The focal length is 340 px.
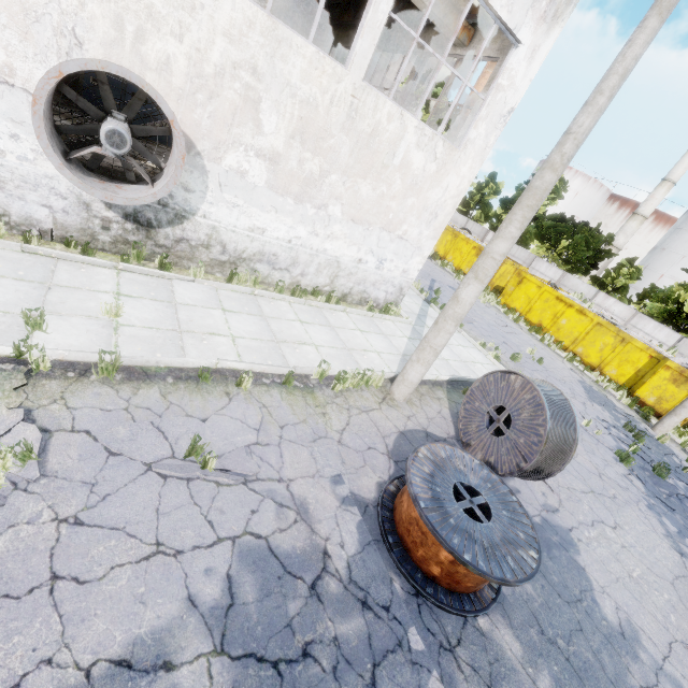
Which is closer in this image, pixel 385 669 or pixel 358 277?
pixel 385 669

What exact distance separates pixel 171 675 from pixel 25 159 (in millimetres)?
8100

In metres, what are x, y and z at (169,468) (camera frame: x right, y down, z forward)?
(-2.15, 1.53, 4.23)

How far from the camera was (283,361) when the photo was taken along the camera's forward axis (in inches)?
282

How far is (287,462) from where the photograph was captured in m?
5.12

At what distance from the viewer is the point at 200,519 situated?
3.93m

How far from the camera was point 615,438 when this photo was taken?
40.1ft

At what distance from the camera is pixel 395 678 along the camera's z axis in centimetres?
351

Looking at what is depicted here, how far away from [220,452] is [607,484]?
391 inches

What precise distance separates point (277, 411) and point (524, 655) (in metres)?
4.64

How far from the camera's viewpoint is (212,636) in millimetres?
3154

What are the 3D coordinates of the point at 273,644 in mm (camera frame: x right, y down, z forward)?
(-676, 2886, 3305)

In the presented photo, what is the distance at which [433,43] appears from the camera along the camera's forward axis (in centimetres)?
1216

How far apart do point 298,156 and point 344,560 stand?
8.11 meters

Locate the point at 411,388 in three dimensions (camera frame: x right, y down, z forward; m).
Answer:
(1.51, 1.00, 7.73)

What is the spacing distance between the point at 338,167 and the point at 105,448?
25.4 ft

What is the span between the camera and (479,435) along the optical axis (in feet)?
23.5

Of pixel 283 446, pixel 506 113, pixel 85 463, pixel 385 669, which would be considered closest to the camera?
pixel 385 669

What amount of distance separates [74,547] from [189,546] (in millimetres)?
1019

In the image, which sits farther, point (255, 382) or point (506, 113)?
point (506, 113)

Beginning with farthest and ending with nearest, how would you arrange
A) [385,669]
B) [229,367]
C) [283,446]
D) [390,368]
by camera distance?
[390,368] > [229,367] > [283,446] > [385,669]

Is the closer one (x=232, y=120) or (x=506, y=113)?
(x=232, y=120)

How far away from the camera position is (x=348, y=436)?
6164 millimetres
